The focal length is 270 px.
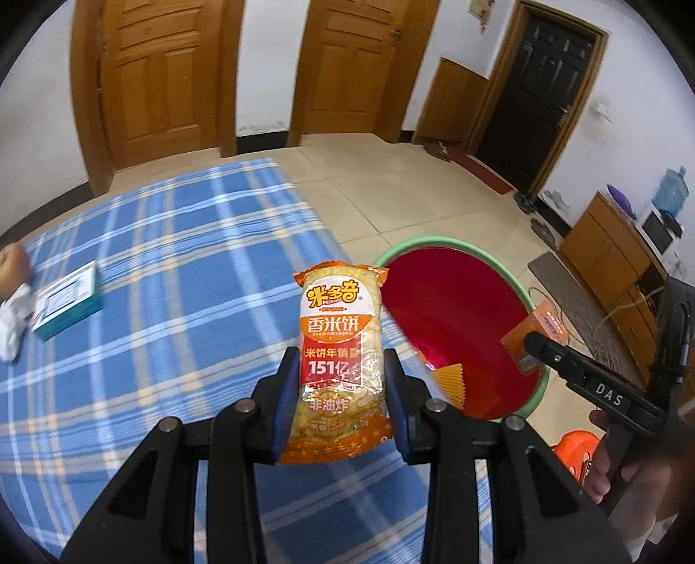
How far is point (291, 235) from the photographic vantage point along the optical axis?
256mm

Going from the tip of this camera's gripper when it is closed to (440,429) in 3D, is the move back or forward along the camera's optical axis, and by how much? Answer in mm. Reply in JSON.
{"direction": "back", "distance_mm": 65}

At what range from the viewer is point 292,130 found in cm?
151.6

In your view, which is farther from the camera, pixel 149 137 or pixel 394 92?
pixel 394 92

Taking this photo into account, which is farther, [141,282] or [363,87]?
[363,87]

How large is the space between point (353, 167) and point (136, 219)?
150.0 centimetres

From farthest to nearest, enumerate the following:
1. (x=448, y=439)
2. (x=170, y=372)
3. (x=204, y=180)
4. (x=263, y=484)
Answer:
1. (x=204, y=180)
2. (x=170, y=372)
3. (x=263, y=484)
4. (x=448, y=439)

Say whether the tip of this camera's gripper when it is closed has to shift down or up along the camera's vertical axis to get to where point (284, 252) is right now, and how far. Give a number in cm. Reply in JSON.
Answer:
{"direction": "up", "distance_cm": 6.6}

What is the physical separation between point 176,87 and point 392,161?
1.57 m

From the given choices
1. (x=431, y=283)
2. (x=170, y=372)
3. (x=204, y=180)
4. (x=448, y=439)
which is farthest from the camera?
(x=431, y=283)

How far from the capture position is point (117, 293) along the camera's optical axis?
0.576ft

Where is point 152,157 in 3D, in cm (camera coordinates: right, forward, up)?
(-127.7, 128.0, 86.1)

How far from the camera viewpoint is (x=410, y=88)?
160.3 cm

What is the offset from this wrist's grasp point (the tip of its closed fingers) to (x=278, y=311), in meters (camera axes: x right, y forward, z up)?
(-0.051, 0.071, 0.016)

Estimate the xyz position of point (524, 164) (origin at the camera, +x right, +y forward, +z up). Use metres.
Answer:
(1.697, 1.902, 1.155)

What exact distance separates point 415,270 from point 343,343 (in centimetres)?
25.8

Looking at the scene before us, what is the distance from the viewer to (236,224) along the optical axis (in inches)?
9.99

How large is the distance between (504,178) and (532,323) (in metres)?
2.70

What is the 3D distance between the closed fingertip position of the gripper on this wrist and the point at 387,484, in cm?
9.4

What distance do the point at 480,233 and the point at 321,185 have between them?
0.93m

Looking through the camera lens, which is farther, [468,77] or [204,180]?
[468,77]

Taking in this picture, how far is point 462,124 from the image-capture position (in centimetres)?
210.1

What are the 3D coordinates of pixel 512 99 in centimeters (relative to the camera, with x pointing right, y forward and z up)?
(162.5, 171.5, 181.7)

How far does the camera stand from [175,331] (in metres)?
0.17

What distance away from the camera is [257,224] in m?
0.26

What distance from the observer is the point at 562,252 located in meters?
1.42

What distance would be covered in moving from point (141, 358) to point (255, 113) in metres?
1.63
